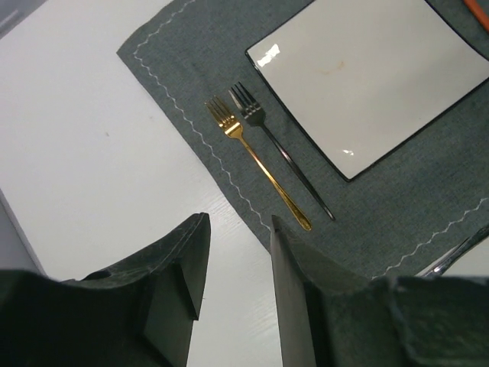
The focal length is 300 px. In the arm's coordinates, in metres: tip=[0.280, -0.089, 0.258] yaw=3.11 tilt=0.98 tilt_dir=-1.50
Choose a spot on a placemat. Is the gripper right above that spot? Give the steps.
Placemat: at (416, 204)
Where the gripper would land: (276, 213)
Error right in the picture ≈ 0.172 m
Error up in the picture ≈ 0.012 m
Picture right, in the arm's axes = (cos(yaw), sin(yaw)) = (cos(3.11), sin(3.11)) = (-1.000, 0.032)
Picture up, in the arm's axes = (-sin(yaw), cos(yaw)) = (-0.032, -1.000)
Move = error right * picture right + error up * picture up = 0.172 * (-1.000, 0.032) + 0.012 * (-0.032, -1.000) = (-0.172, -0.006) m
Goal = tip + move = (0.280, -0.089) + (-0.172, -0.006) = (0.108, -0.095) m
Length of the move = sqrt((-0.172)^2 + (-0.006)^2) = 0.172 m
Lined up (within 0.02 m)? 0.172 >= 0.02, so no
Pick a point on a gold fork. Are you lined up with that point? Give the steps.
Gold fork: at (228, 122)
Where the gripper would land: (276, 213)
Error right in the picture ≈ -0.064 m
Error up in the picture ≈ 0.121 m
Picture right, in the arm's axes = (cos(yaw), sin(yaw)) = (cos(3.11), sin(3.11)) = (-1.000, 0.032)
Picture up, in the arm's axes = (-sin(yaw), cos(yaw)) = (-0.032, -1.000)
Move = error right * picture right + error up * picture up = -0.064 * (-1.000, 0.032) + 0.121 * (-0.032, -1.000) = (0.060, -0.123) m
Goal = tip + move = (0.280, -0.089) + (0.060, -0.123) = (0.340, -0.212) m
Length of the move = sqrt(0.060^2 + (-0.123)^2) = 0.137 m
Lined up (within 0.02 m)? 0.137 >= 0.02, so no
